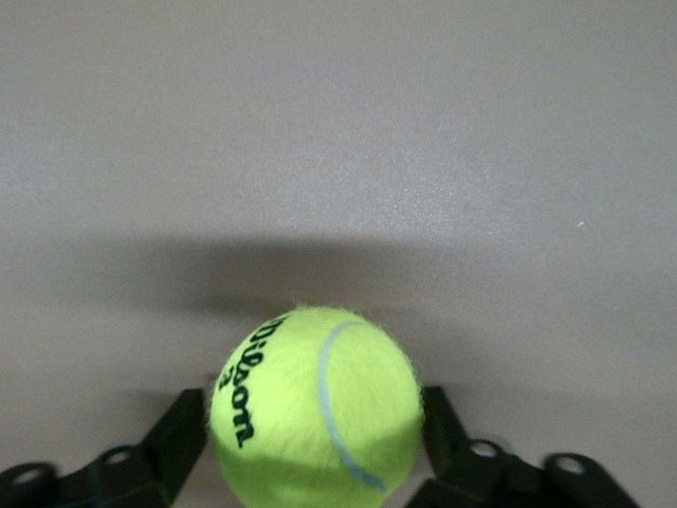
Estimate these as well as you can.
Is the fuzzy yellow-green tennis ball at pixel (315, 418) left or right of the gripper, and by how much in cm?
0.4 centimetres to the right, more or less.
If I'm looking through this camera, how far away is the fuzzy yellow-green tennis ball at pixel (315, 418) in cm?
Approximately 11.1 centimetres.
